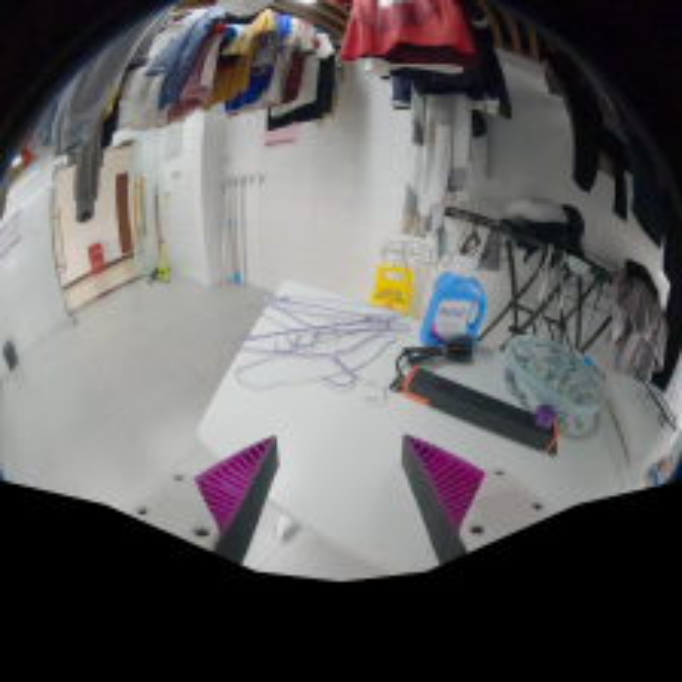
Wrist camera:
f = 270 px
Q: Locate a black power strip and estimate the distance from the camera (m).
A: [479, 403], 0.418 meters
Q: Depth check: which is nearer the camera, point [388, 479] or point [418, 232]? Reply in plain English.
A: The nearer one is point [388, 479].
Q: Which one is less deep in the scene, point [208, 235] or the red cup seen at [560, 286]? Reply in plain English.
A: There isn't a red cup in this view.
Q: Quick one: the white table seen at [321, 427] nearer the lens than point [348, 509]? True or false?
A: false
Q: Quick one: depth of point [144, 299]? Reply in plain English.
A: 2.415 meters.
